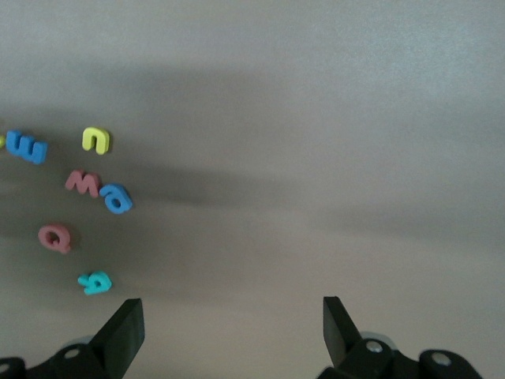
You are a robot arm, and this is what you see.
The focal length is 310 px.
**How much farther forward along the gripper's pointing direction is the pink letter at (60, 244) than the fingertips?
a. 18.7 centimetres
b. 11.3 centimetres**
a.

**Where does the pink letter at (60, 244) sit laterally compared with the fingertips?
a. 21.2 centimetres to the left
b. 21.2 centimetres to the right**
a.

